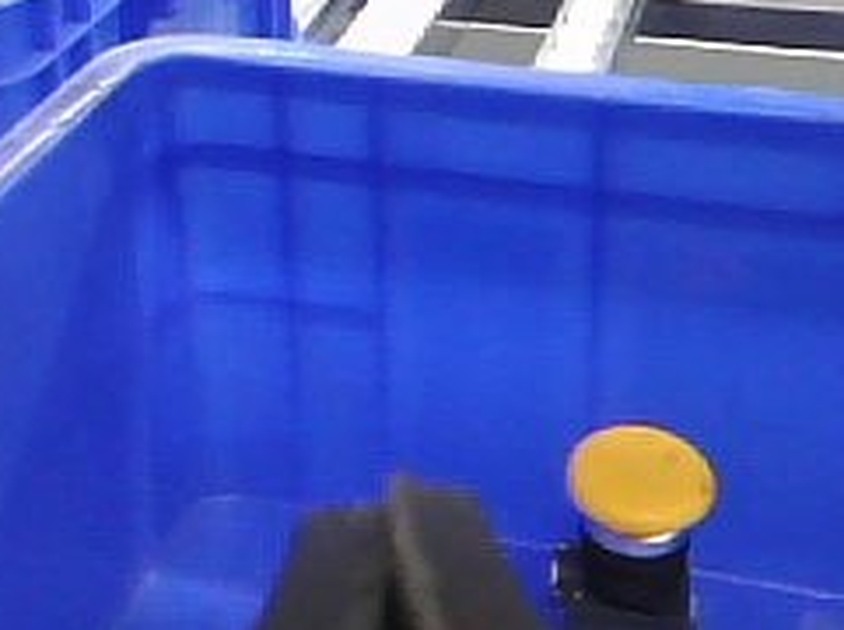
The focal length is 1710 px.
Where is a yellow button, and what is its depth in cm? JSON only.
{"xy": [642, 484], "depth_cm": 43.3}
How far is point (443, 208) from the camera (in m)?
0.476
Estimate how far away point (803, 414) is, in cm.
47.3
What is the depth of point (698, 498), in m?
0.429
